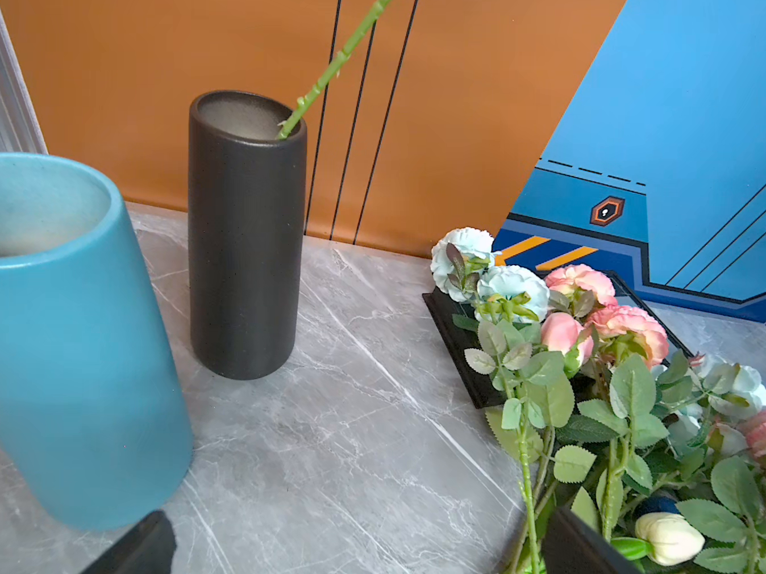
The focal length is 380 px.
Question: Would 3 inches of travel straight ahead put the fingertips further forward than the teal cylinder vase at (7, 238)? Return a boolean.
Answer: False

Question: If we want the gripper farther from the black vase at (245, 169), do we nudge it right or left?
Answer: Right

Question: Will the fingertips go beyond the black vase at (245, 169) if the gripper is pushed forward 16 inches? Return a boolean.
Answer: True

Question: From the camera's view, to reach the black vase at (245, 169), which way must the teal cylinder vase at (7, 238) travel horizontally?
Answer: Right

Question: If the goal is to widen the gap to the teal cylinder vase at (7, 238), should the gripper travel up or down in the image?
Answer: Down

